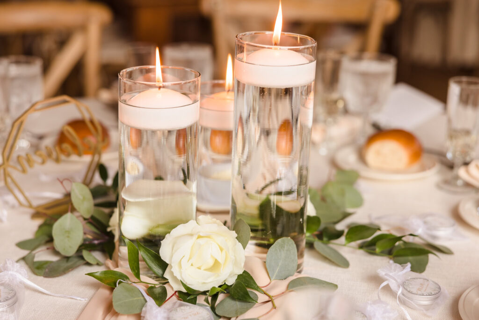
(1) depth of the wine glass near (x=327, y=94)
Solution: ~132.5 centimetres.
(2) I need the actual distance from the wine glass near (x=327, y=94) to the bread roll near (x=392, y=150), not the on-screen one.
Solution: ~18.7 centimetres.
(3) Need depth of the white ceramic plate near (x=365, y=171) from the camera.
Solution: ~116.8 centimetres.
(4) Work out how far the spot at pixel (x=391, y=116) is from the white ceramic plate near (x=365, y=171).
Solution: ~30.5 centimetres.
(5) is the spot at pixel (x=70, y=248) more distant from the lens than the bread roll near (x=392, y=150)
Solution: No.
(6) Could you check which is nearer to the camera, the spot at pixel (x=137, y=234) or the spot at pixel (x=391, y=116)?
Solution: The spot at pixel (x=137, y=234).
